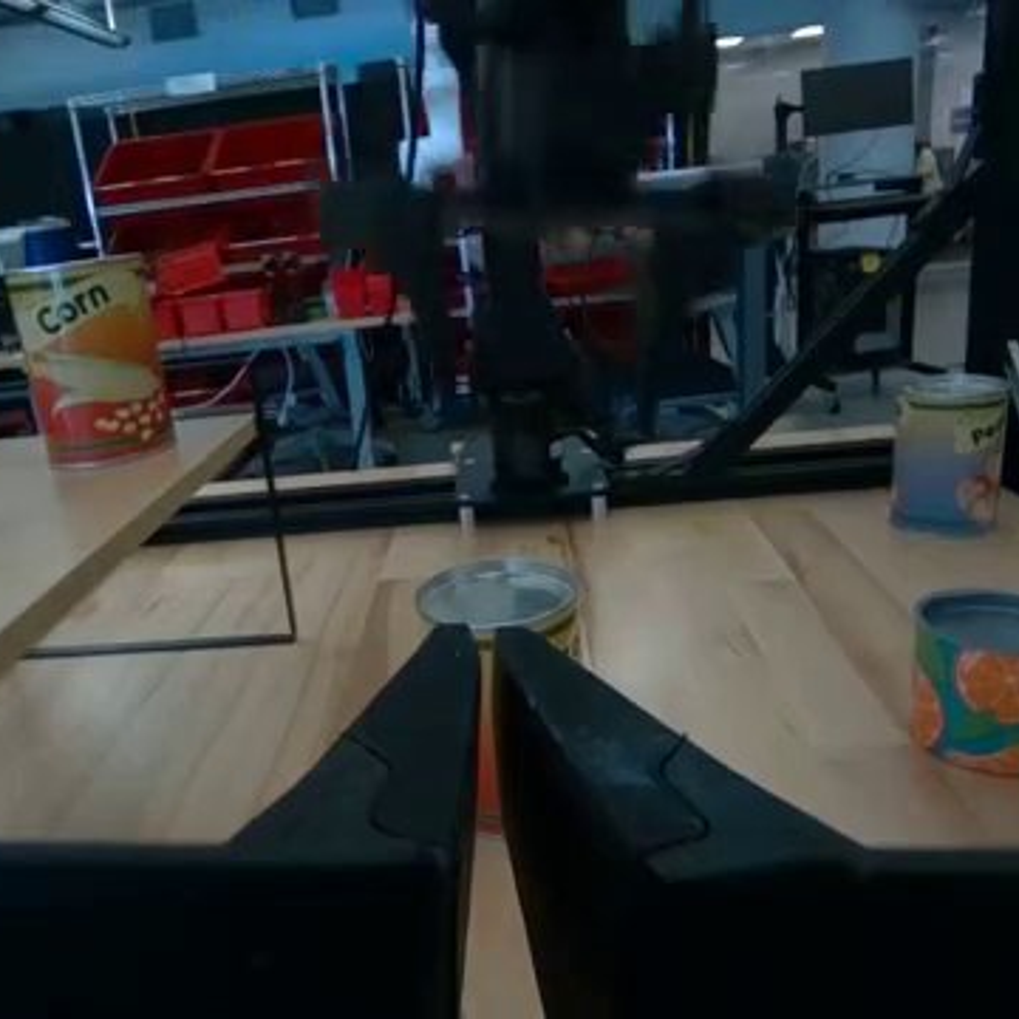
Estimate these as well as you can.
The silver-topped can located at (955, 406) is at a depth of 603 millimeters.
The longest visible dimension of the silver-topped can located at (955, 406) is 107 millimeters.
